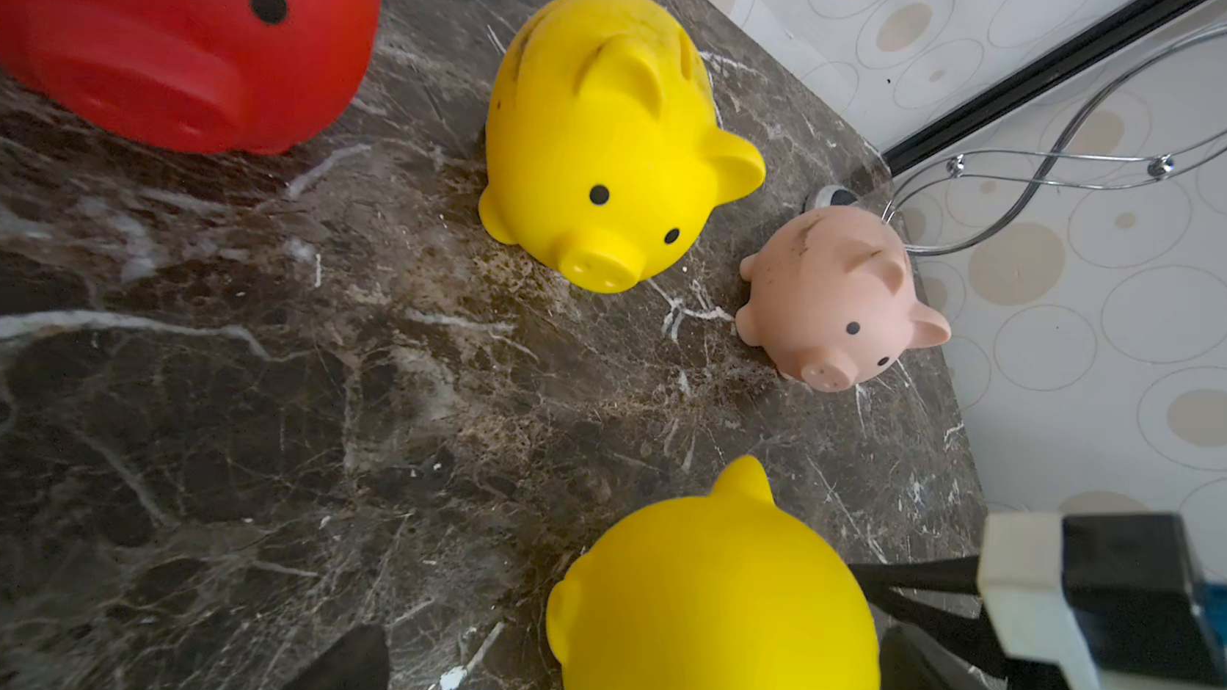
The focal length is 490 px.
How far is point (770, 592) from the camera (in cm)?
12.8
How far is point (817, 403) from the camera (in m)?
0.399
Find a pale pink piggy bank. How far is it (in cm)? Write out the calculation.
Pixel: (834, 315)
Edge pixels: (785, 224), (871, 377)
Apparent span = √((871 − 785)² + (377 − 224)²) = 176 px
Physical span ≈ 10.8 cm
Distance = focal length × physical span / apparent span = 490 × 10.8 / 176 = 30.1 cm
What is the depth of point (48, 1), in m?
0.101
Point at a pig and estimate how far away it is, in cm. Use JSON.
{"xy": [614, 159], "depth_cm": 17.8}
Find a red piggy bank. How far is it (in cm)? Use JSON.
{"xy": [198, 40], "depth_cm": 11.3}
